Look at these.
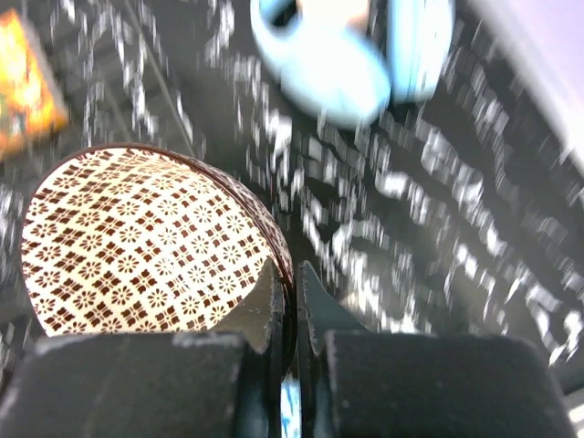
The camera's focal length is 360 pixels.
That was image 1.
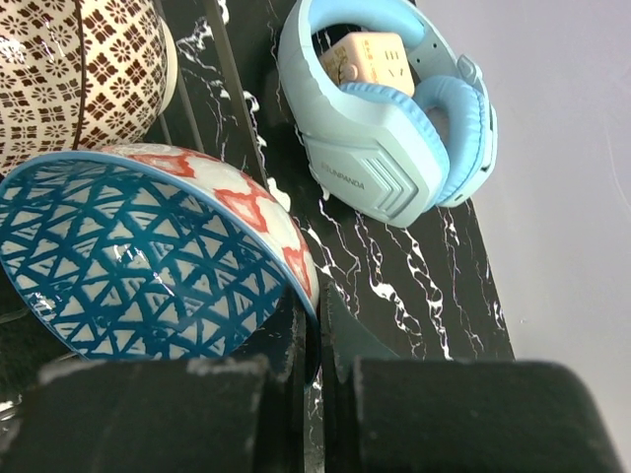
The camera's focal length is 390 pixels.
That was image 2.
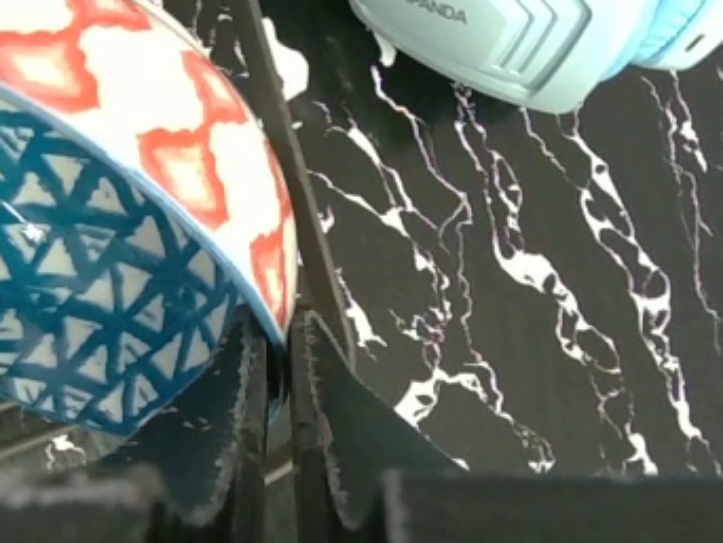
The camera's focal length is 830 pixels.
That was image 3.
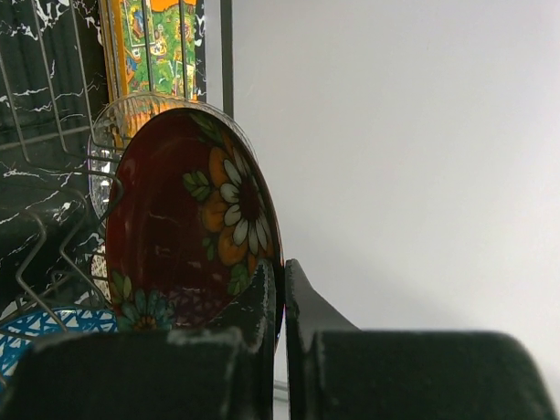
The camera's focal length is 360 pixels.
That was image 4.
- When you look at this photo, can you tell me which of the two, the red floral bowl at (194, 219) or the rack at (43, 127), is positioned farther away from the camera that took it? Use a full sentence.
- Comparing how far the red floral bowl at (194, 219) and the rack at (43, 127) are from the camera, the farther is the rack.
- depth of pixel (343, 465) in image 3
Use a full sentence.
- Measured from the camera, pixel (343, 465) in image 3 is 8.3cm away.
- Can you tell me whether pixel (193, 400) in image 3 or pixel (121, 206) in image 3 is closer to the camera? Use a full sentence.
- Between pixel (193, 400) in image 3 and pixel (121, 206) in image 3, the one more in the foreground is pixel (193, 400) in image 3.
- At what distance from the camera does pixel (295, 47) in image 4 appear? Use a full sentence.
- Relative to the camera, pixel (295, 47) in image 4 sits at a depth of 47.7cm.
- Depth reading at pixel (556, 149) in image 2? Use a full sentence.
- Measured from the camera, pixel (556, 149) in image 2 is 42.2cm away.
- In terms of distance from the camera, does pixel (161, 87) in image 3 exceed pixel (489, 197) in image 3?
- nope
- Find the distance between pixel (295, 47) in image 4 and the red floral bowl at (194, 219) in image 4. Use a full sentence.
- The segment joining pixel (295, 47) in image 4 and the red floral bowl at (194, 219) in image 4 has a length of 36.6cm.
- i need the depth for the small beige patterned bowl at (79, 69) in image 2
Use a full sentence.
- The distance from the camera to the small beige patterned bowl at (79, 69) in image 2 is 13.5cm.
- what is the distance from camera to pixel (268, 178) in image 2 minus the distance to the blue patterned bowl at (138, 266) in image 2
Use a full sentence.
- Subtracting the depth of the blue patterned bowl at (138, 266) in image 2 from that of pixel (268, 178) in image 2 gives 13.6cm.
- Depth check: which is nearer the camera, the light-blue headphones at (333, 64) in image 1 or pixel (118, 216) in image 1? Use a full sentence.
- Checking the light-blue headphones at (333, 64) in image 1 against pixel (118, 216) in image 1, the one with less depth is pixel (118, 216) in image 1.
